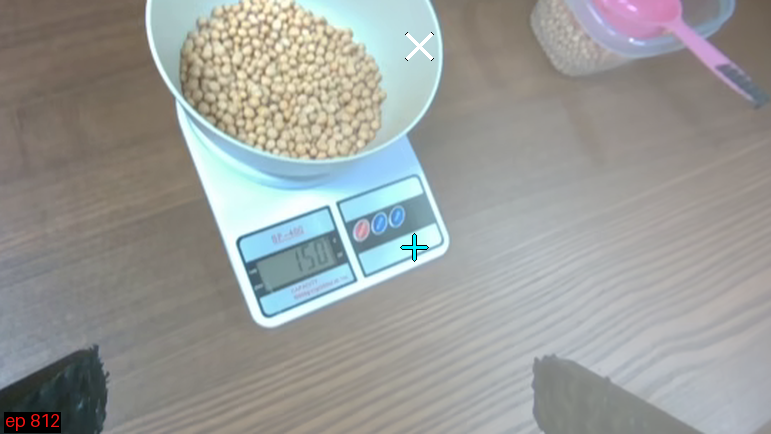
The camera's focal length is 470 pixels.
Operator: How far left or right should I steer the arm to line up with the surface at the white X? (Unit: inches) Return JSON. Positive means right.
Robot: {"right_in": 2.2}
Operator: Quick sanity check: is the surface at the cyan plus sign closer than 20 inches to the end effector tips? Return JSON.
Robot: {"result": true}
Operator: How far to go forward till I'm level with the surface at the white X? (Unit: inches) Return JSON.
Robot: {"result_in": 9.5}
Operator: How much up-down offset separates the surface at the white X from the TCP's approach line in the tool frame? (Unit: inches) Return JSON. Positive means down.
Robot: {"down_in": -1.5}
